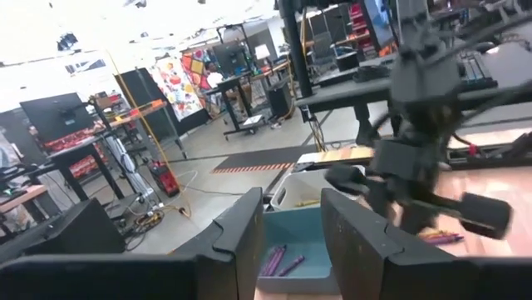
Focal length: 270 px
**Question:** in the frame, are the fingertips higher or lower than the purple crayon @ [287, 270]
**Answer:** Higher.

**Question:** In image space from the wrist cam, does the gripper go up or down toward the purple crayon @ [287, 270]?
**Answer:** Down.

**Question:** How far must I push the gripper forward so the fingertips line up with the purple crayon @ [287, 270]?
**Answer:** 29.5 cm.

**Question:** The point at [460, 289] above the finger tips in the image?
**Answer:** No.

